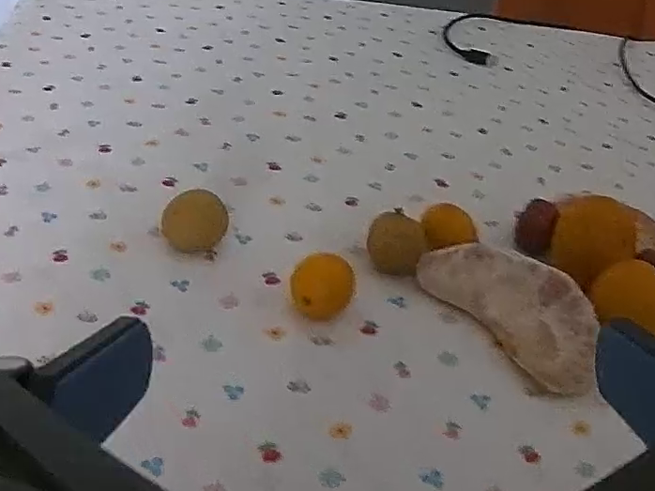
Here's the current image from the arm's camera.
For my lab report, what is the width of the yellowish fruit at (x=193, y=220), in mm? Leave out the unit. 29
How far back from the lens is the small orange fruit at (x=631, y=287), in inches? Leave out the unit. 11.0
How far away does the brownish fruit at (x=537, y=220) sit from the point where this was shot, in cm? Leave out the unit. 33.5
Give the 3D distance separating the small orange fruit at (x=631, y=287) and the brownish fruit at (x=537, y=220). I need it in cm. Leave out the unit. 6.8
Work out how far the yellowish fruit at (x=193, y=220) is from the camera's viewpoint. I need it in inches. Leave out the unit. 11.3
